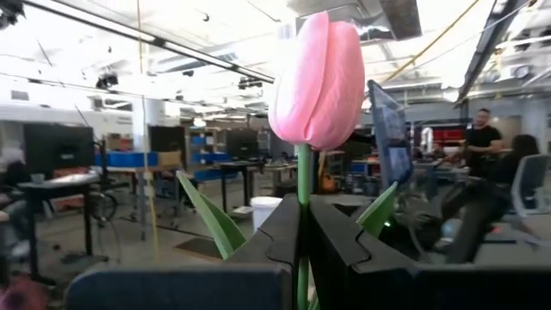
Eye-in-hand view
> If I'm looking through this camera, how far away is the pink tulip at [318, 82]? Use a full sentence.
The camera is separated from the pink tulip at [318, 82] by 8.7 cm.
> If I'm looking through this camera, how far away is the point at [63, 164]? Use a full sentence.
The camera is separated from the point at [63, 164] by 251.1 cm.
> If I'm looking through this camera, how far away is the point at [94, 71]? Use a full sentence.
The camera is separated from the point at [94, 71] by 530.7 cm.
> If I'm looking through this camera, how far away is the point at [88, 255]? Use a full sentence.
The camera is separated from the point at [88, 255] by 287.6 cm.
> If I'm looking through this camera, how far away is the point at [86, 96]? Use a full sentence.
The camera is separated from the point at [86, 96] by 523.3 cm.
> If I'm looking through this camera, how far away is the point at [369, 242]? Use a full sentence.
The camera is separated from the point at [369, 242] by 6.8 cm.
